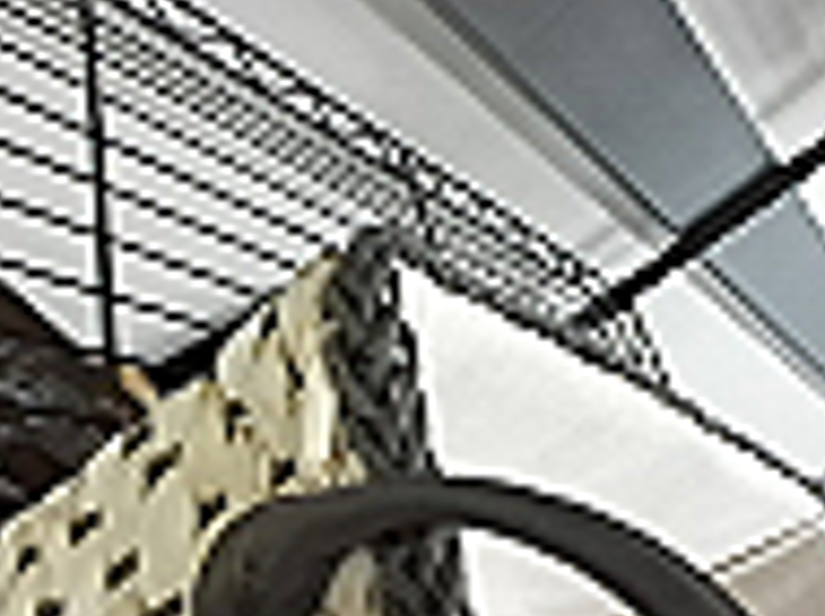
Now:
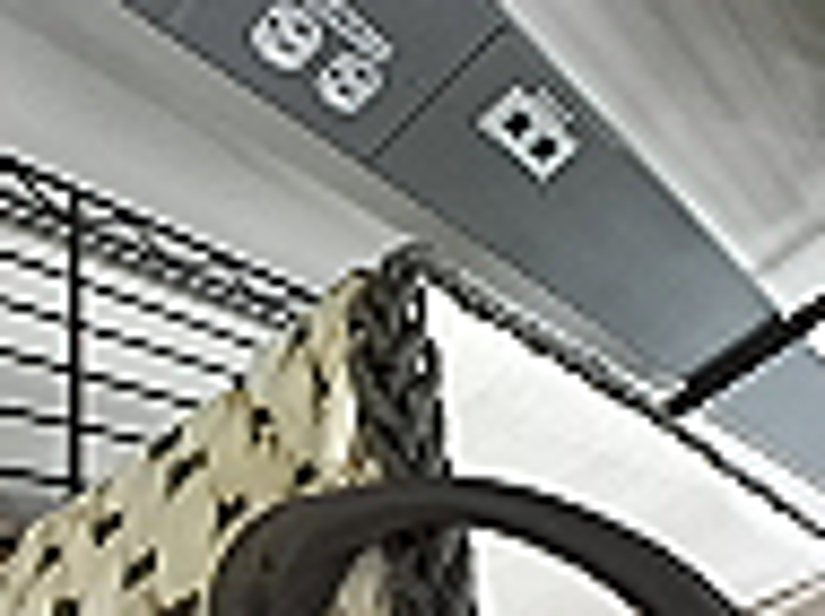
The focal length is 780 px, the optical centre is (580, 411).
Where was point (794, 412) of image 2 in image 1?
[781, 273]
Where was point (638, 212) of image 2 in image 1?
[645, 24]
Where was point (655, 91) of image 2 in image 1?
out of view
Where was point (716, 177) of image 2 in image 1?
[721, 3]
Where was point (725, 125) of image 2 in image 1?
out of view
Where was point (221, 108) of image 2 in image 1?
out of view
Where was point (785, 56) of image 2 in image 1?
out of view
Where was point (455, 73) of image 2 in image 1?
out of view
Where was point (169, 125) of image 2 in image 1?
out of view
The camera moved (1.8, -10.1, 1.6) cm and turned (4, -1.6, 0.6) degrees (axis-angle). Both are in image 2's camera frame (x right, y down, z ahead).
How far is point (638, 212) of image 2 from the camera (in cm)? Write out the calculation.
In image 1: (645, 24)
Lens distortion: small
Without the rotation = (645, 24) rotated by (-4, 1.6, -0.6) degrees = (661, 88)
Parallax in y = 88 - 212 = -124 px
Pixels from centre = 88 - 411 = -323 px
Depth = (focal length * move down - pixels from centre * move ahead) / parallax = (780 * (-10.1) - (-323) * 1.6) / (-124) = (-7878 - (-516.8)) / (-124) = -7361.2 / (-124) = 59.4 cm
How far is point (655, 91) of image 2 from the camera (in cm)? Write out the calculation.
In image 1: out of view, so can't triangulate
Depth by eye ≈ 55.9 cm
